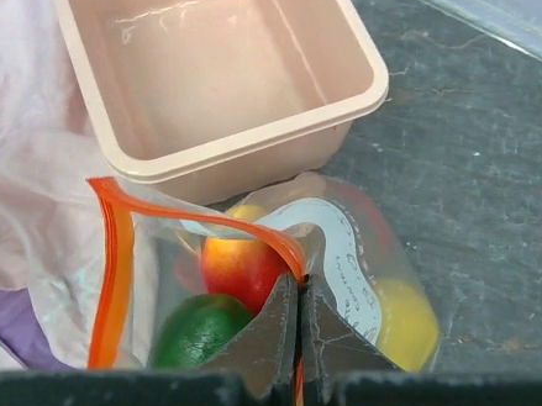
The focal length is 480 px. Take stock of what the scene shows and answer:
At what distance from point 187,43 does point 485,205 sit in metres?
0.36

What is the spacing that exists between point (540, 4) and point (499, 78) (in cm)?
9.4

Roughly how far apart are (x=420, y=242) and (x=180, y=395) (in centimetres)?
45.8

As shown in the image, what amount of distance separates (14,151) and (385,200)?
0.34 m

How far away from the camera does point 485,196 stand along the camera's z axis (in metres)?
0.48

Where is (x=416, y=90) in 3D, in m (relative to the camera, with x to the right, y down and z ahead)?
(0.163, -0.125, 0.532)

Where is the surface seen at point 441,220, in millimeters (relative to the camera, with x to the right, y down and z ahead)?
(172, 17, 474)

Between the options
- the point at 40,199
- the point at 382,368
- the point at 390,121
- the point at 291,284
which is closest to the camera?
the point at 382,368

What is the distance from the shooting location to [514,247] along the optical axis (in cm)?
46.6

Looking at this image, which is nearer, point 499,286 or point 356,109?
point 356,109

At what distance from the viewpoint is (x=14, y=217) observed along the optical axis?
1.360 ft

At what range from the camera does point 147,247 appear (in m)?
0.44

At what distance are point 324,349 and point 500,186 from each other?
468 millimetres

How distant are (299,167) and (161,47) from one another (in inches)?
8.42

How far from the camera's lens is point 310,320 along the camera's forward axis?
103mm

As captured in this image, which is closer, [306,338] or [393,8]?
[306,338]

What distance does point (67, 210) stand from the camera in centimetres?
42.7

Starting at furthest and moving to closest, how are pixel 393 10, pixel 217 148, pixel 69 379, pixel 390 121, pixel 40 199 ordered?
pixel 393 10 → pixel 390 121 → pixel 40 199 → pixel 217 148 → pixel 69 379

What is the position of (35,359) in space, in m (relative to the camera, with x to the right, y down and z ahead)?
(-0.196, 0.131, 0.409)

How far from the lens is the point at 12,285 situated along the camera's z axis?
429mm

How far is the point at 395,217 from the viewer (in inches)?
18.63

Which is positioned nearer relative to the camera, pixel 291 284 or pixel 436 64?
pixel 291 284

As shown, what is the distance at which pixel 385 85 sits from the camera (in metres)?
0.36
